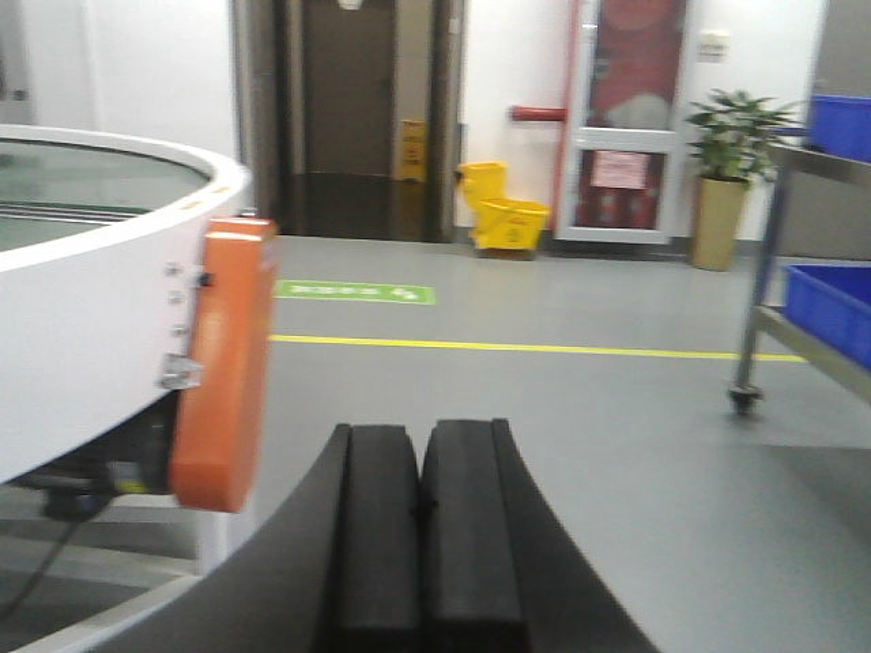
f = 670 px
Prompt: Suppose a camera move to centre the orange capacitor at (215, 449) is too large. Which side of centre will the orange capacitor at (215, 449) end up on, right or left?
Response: right

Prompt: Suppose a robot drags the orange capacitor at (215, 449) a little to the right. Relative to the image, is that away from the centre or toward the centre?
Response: toward the centre

